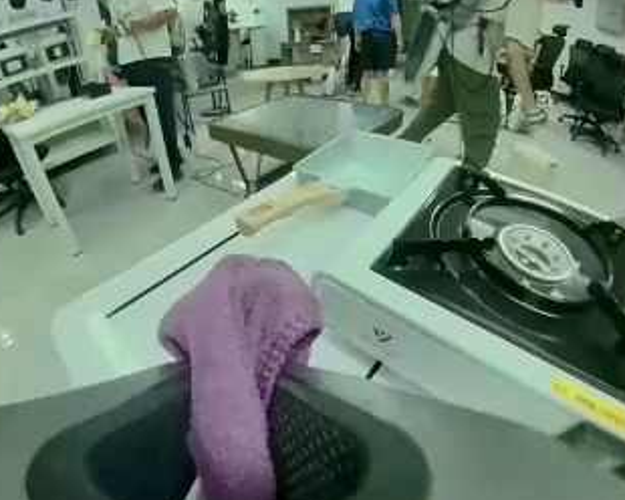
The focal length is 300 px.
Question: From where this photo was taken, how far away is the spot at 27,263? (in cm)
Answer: 135.6 cm

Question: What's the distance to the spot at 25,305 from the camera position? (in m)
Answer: 1.139 m

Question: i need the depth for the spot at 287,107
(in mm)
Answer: 1326 mm

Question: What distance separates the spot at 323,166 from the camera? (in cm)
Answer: 52.7 cm

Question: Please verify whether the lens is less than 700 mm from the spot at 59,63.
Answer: nope

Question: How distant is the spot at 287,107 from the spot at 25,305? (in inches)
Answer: 67.1 in

